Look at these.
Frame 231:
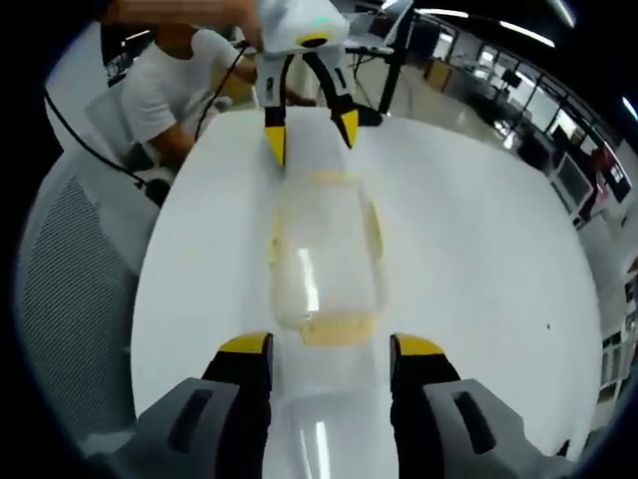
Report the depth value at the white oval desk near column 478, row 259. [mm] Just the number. 229
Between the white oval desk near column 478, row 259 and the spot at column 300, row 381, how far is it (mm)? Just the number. 256
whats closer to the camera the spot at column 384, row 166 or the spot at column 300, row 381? spot at column 300, row 381
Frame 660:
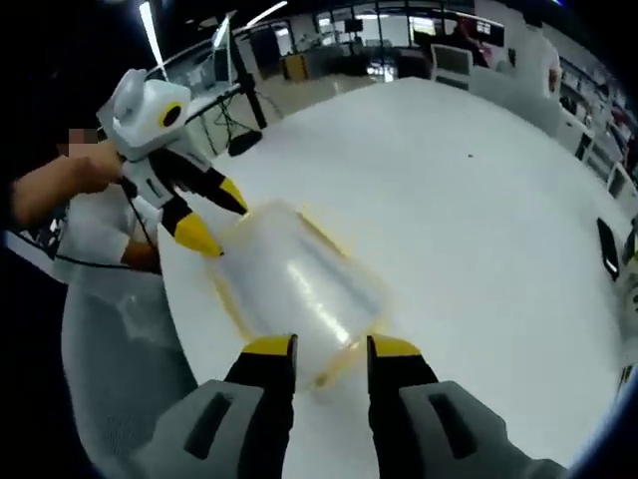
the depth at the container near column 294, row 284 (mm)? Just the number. 242
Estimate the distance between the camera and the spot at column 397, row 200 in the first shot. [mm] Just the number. 261
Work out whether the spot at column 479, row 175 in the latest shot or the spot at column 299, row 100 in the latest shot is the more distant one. spot at column 299, row 100 in the latest shot
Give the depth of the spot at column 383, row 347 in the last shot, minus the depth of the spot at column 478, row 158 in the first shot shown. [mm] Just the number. -283
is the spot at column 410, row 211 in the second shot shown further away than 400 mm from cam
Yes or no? no
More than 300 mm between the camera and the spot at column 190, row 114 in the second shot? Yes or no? yes
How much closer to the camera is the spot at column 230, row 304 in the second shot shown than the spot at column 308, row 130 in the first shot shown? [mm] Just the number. 87
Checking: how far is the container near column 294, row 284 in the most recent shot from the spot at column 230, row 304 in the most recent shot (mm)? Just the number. 89
